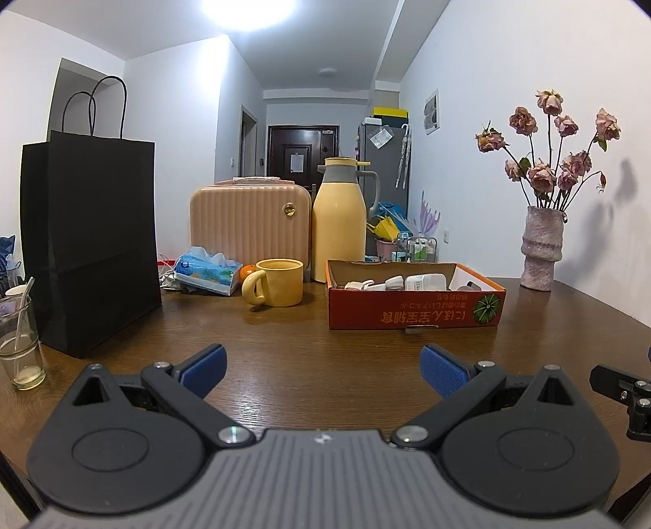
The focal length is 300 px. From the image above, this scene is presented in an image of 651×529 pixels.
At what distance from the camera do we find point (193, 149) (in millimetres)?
2673

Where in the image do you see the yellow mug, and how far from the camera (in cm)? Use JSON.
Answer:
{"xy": [276, 287], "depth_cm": 58.0}

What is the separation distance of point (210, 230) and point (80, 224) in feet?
1.283

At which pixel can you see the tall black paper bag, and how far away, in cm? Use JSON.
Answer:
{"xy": [92, 244], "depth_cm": 36.4}

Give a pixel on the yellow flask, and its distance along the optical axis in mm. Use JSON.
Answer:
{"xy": [340, 224], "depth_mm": 726}

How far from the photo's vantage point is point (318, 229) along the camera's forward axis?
744 millimetres

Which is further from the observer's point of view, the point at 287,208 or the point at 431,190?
the point at 431,190

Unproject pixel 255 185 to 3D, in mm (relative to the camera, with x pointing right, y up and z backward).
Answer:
(-168, 210, -712)

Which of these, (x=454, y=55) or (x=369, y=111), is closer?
(x=454, y=55)

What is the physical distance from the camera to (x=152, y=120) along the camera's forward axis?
258.2 cm

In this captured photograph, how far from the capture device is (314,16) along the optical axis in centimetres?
215.1

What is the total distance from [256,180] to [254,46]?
3147 millimetres

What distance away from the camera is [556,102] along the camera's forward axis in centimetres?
49.8

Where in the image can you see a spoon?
(24, 299)

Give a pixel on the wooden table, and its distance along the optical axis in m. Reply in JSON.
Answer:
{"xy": [309, 366], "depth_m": 0.387}

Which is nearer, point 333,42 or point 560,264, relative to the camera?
point 560,264

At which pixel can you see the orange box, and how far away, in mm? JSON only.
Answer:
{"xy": [410, 313], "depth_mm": 491}

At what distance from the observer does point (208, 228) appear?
2.350 ft

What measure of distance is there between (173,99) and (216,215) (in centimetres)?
279.6

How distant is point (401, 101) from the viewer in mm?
3314

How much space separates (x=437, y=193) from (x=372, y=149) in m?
1.146

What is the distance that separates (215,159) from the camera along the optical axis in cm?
272.5

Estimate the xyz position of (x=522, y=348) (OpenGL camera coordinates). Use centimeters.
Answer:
(32.8, -12.7, -41.4)
